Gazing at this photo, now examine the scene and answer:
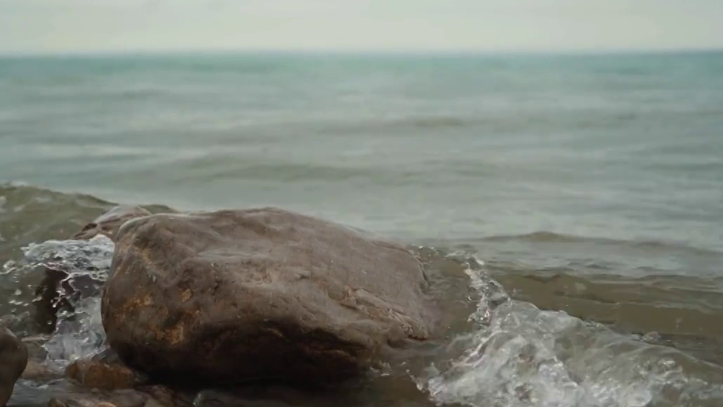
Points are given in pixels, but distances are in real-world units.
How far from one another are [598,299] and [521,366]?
1765 mm

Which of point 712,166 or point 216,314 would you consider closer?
point 216,314

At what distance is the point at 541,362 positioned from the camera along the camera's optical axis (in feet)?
15.3

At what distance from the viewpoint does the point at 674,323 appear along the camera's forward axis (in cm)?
570

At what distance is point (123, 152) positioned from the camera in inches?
661

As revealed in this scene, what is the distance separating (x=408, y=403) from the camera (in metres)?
4.56

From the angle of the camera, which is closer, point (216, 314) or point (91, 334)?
point (216, 314)

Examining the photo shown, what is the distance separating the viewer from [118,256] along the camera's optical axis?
201 inches

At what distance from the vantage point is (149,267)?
480 centimetres

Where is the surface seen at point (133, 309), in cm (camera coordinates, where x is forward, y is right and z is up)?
(477, -124, -58)

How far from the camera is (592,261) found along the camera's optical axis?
24.0 feet

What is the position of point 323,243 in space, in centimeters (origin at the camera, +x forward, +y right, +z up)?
(541, -24, -25)

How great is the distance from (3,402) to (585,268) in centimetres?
461

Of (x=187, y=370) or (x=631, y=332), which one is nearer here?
(x=187, y=370)

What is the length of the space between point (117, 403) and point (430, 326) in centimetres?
190

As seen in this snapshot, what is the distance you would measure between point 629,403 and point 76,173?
37.3 ft

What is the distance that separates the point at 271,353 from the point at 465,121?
18927mm

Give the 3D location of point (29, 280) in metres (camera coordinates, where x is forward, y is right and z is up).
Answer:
(6.76, -2.56, -0.59)

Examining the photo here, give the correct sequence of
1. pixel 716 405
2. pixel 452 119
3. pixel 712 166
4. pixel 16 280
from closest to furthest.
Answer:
pixel 716 405 → pixel 16 280 → pixel 712 166 → pixel 452 119

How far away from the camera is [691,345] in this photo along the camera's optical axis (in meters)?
5.31

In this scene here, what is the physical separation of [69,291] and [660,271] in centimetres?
448

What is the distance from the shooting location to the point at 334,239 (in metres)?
5.55

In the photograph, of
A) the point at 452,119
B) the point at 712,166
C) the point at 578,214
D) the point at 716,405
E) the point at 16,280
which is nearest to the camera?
the point at 716,405
